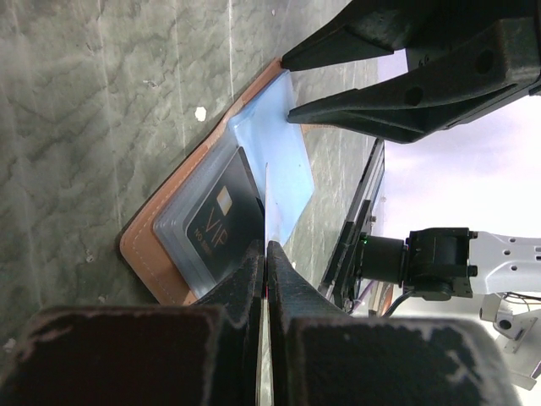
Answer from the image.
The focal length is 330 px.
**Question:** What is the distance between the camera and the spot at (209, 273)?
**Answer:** 13.7 cm

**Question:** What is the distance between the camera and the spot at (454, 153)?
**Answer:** 63.1 cm

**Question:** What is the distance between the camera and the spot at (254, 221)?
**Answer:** 16.9 cm

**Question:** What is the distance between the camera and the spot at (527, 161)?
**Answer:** 58.4 cm

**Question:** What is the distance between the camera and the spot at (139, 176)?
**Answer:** 11.8 cm

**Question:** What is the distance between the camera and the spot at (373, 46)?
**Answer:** 19.2 cm

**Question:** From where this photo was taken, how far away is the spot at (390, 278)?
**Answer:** 43.7 cm

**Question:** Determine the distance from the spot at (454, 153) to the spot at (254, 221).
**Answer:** 59.6 cm

